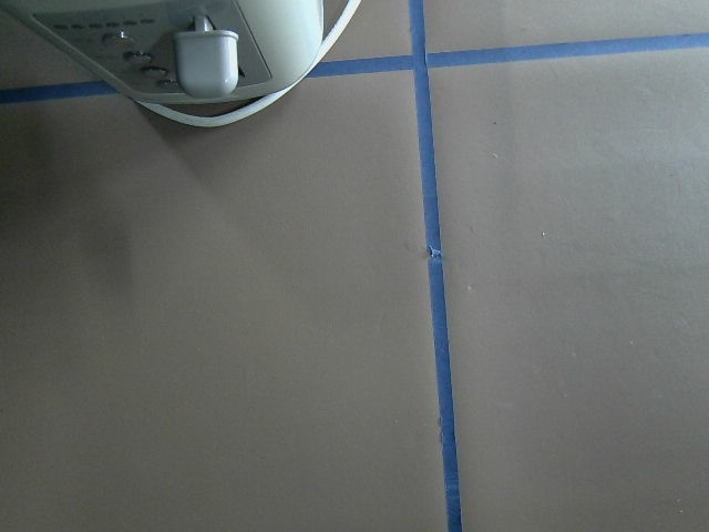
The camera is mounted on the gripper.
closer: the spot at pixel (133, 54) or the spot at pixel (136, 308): The spot at pixel (133, 54).
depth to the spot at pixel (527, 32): 358 mm.
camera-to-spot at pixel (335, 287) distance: 361 mm.
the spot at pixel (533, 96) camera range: 359 mm.
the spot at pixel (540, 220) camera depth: 361 mm.
